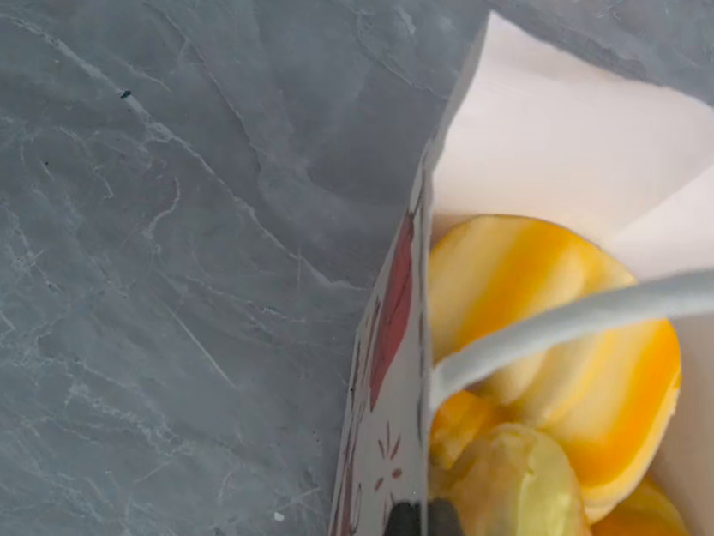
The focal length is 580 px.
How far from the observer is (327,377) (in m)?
0.35

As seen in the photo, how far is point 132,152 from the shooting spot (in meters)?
0.38

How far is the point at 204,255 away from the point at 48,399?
105 mm

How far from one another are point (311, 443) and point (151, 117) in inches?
8.71

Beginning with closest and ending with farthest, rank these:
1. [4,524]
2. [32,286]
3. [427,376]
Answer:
1. [427,376]
2. [4,524]
3. [32,286]

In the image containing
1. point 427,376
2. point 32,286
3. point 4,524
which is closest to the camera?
point 427,376

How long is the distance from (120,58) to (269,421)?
0.25 metres

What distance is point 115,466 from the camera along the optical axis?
1.092 feet

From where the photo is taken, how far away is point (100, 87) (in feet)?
1.30

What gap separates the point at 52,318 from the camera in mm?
353

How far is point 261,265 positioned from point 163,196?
75 mm

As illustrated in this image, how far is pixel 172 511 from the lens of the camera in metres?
0.33

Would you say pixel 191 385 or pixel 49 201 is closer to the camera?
pixel 191 385

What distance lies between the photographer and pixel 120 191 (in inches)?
14.80

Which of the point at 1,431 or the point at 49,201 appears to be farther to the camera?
the point at 49,201

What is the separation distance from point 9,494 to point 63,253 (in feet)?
0.40

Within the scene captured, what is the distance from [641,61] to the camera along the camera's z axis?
1.414 ft

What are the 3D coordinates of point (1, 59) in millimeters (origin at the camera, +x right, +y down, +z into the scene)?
(-230, -130, 398)

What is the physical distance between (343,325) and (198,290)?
88 millimetres

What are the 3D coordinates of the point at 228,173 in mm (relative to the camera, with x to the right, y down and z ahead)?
(-81, -59, 383)

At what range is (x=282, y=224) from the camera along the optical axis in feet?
1.23

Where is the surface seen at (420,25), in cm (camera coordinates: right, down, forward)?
(4.9, -17.5, 42.6)
